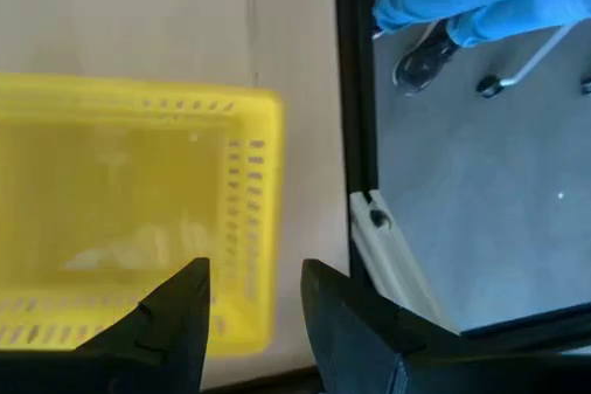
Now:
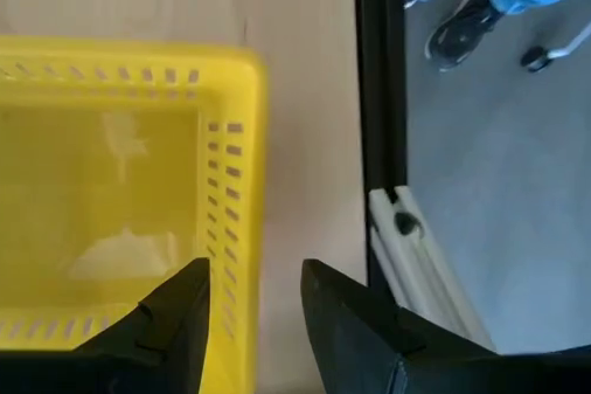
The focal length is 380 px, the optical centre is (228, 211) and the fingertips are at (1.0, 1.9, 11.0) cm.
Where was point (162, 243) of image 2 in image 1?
[190, 232]
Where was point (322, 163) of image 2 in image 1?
[314, 171]
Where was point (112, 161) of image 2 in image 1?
[151, 169]
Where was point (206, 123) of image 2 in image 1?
[226, 140]
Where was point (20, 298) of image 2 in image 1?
[71, 279]
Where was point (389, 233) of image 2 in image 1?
[366, 226]
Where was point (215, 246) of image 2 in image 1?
[236, 232]
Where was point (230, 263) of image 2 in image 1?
[252, 244]
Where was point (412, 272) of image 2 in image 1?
[387, 260]
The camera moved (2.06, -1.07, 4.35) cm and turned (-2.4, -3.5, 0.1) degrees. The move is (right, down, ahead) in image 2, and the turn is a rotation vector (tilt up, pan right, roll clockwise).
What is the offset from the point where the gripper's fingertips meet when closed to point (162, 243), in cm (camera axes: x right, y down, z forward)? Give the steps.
Same point in image 1: (190, 232)
Lens distortion: small
Corrected for the turn = (190, 232) rotated by (2.4, 3.5, -0.1) degrees = (213, 216)
Disparity in x = 213 - 162 = 51 px
Pixels from centre = 213 - 228 = -15 px
Depth = (focal length * move right - pixels from centre * move ahead) / disparity = (380 * 2.06 - (-15) * 4.35) / 51 = (782.8 - (-65.25)) / 51 = 848.05 / 51 = 16.6 cm
Right of the camera = (x - centre x) * depth / focal length = (162 - 228) * 16.6 / 380 = -2.9 cm
Down from the camera = (y - centre y) * depth / focal length = (243 - 211) * 16.6 / 380 = 1.4 cm
From the fingertips = (right, down, depth) - fingertips = (-2.9, 1.4, 16.6) - (1.0, 1.9, 11.0) = (-3.9, -0.5, 5.6) cm
Between the fingers? no
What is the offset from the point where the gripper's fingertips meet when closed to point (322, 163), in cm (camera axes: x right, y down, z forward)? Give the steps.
Same point in image 1: (314, 171)
Lens distortion: small
Corrected for the turn = (314, 171) rotated by (2.4, 3.5, -0.1) degrees = (339, 154)
Disparity in x = 339 - 322 = 17 px
Pixels from centre = 339 - 228 = 111 px
Depth = (focal length * move right - pixels from centre * move ahead) / disparity = (380 * 2.06 - 111 * 4.35) / 17 = (782.8 - 482.85) / 17 = 299.95 / 17 = 17.6 cm
Right of the camera = (x - centre x) * depth / focal length = (322 - 228) * 17.6 / 380 = 4.4 cm
Down from the camera = (y - centre y) * depth / focal length = (163 - 211) * 17.6 / 380 = -2.2 cm
From the fingertips = (right, down, depth) - fingertips = (4.4, -2.2, 17.6) - (1.0, 1.9, 11.0) = (3.4, -4.1, 6.6) cm
Between the fingers? no
